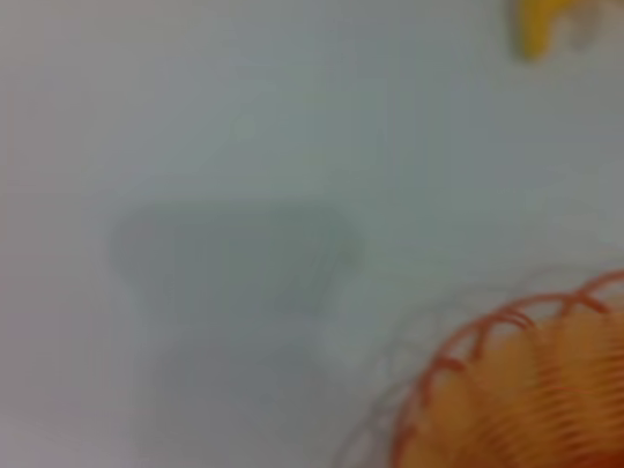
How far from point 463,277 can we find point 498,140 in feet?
0.257

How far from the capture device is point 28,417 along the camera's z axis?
286mm

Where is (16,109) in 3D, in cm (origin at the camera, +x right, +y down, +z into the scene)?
(-15.3, -6.5, 36.3)

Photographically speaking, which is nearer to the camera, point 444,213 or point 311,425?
point 311,425

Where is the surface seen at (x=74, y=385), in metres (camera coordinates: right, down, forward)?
(-0.098, 0.063, 0.292)

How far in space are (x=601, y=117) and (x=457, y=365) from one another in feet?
0.530

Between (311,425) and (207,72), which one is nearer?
(311,425)

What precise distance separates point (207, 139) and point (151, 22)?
8.8 cm

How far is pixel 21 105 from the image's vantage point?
1.194ft

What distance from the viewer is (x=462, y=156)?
13.57 inches

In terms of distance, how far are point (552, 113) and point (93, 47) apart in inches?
9.62

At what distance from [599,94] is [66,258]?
10.74 inches

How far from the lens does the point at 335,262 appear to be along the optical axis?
0.318 meters

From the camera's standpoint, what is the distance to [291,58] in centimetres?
37.7

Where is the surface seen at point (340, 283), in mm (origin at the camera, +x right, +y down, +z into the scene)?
(13, 22, 313)

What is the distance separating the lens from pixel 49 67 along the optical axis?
14.80 inches

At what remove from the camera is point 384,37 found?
0.382 meters

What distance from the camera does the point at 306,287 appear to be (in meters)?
0.312

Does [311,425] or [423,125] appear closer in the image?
[311,425]

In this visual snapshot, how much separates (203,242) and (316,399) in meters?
0.089

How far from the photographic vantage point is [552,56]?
0.374 metres
